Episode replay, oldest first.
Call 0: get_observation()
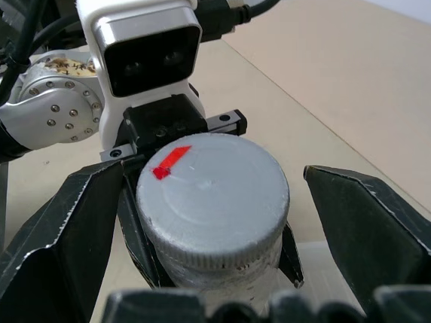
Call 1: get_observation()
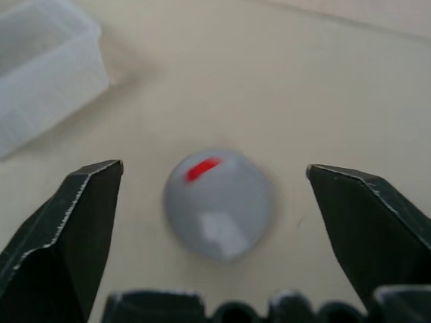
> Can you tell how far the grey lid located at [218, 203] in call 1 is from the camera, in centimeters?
16.1 cm.
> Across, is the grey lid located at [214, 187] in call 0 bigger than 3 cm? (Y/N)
Y.
